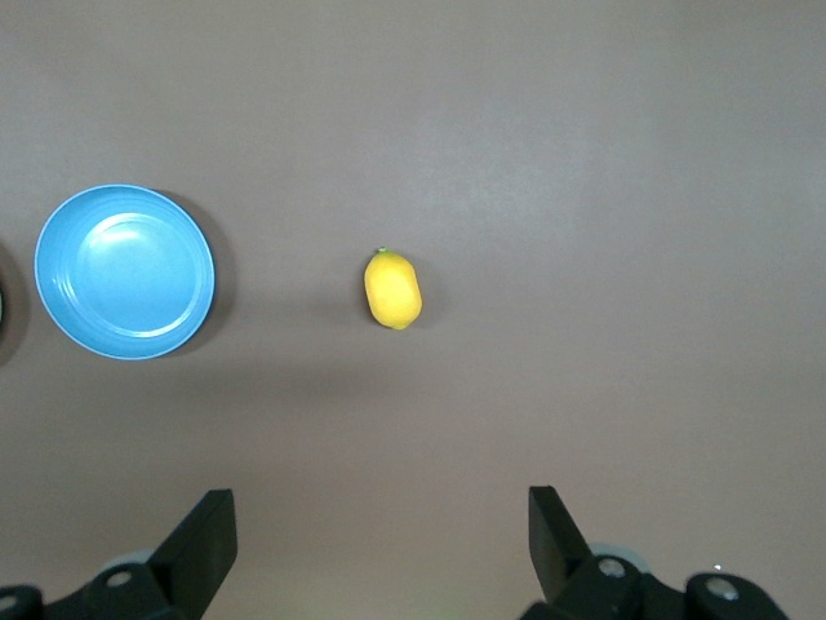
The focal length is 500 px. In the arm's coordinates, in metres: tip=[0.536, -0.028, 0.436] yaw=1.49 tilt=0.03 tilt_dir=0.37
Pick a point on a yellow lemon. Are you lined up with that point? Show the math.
Yellow lemon: pixel (394, 297)
Spot straight below the gripper: (397, 315)
Error right in the image ~ -0.004 m
Error up in the image ~ 0.021 m
Image right, in the arm's axes = (cos(yaw), sin(yaw)) = (cos(1.49), sin(1.49)) = (0.081, 0.997)
Image up, in the arm's axes = (-sin(yaw), cos(yaw)) = (-0.997, 0.081)
Move = error right * image right + error up * image up = -0.004 * (0.081, 0.997) + 0.021 * (-0.997, 0.081) = (-0.021, -0.002) m
Target = tip + move = (0.536, -0.028) + (-0.021, -0.002) = (0.515, -0.030) m
Length of the move = sqrt((-0.021)**2 + (-0.002)**2) = 0.021 m
Lined up (within 0.02 m)? 0.021 >= 0.02, so no
